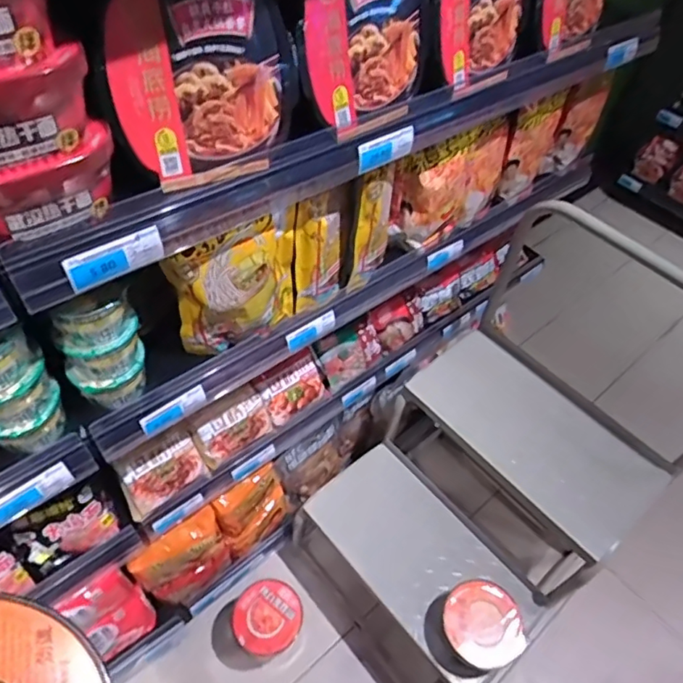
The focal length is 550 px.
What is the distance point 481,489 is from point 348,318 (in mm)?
835

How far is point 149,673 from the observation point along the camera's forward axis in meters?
1.230

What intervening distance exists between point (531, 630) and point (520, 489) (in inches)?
11.63

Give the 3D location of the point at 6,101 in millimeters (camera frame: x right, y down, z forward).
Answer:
(-263, -188, 429)

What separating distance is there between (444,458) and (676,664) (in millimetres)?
741

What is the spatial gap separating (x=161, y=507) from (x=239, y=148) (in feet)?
2.221

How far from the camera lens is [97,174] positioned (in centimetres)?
51.3

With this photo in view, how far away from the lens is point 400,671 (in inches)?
50.98

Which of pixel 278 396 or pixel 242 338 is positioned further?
pixel 278 396

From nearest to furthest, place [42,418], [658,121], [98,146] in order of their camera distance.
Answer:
[98,146]
[42,418]
[658,121]

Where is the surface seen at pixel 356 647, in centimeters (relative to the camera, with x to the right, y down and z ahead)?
(3.6, 74.3, 132.9)

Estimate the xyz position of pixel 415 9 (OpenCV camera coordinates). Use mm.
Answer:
(90, -406, 667)

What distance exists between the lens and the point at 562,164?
1.238 m

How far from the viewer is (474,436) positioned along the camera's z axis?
1109 mm

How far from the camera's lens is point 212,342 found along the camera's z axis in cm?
79.0

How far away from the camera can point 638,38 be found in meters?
1.027

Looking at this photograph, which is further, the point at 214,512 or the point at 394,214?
the point at 214,512

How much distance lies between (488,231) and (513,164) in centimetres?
14.9

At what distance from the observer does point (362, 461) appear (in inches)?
50.96

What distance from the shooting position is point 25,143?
440 millimetres

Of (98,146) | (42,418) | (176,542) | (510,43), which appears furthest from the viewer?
(176,542)

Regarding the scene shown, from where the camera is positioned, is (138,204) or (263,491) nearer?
(138,204)

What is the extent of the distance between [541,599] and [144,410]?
0.900m
